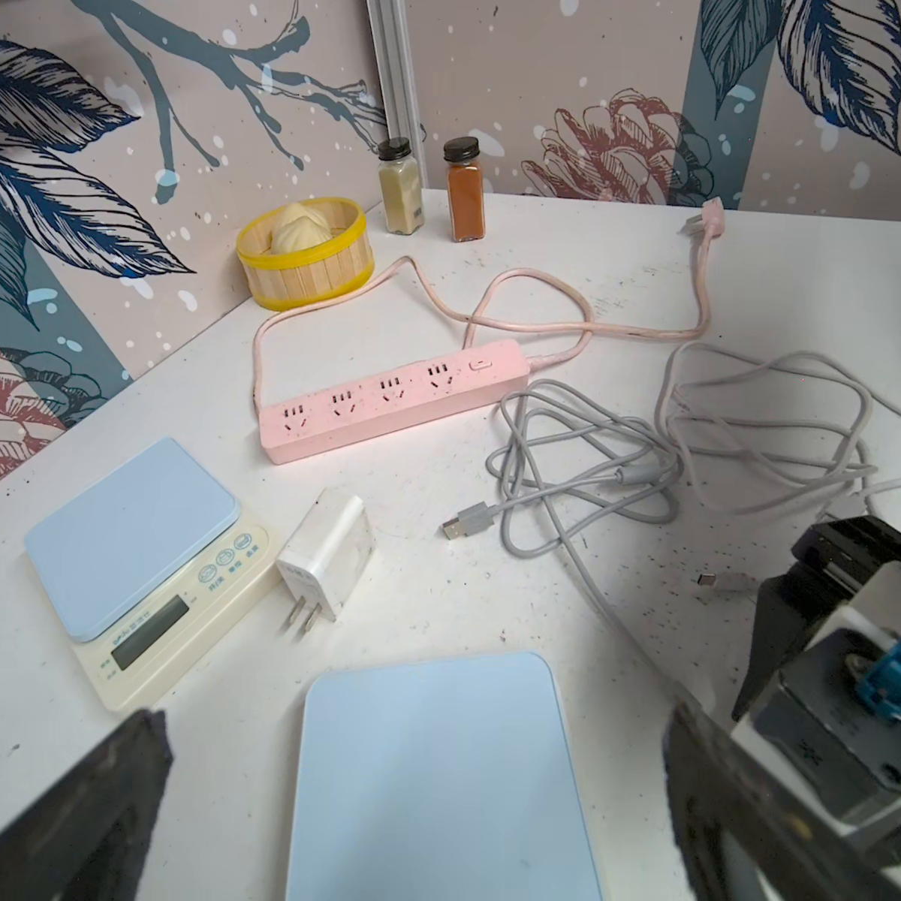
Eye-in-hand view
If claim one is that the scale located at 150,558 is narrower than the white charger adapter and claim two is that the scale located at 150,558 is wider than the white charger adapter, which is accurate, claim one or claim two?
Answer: claim two
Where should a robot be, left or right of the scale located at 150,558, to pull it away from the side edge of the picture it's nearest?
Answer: right
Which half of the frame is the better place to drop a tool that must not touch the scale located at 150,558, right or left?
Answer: right
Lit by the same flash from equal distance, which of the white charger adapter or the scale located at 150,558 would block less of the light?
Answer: the white charger adapter
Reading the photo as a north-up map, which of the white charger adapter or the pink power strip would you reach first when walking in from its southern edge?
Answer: the white charger adapter
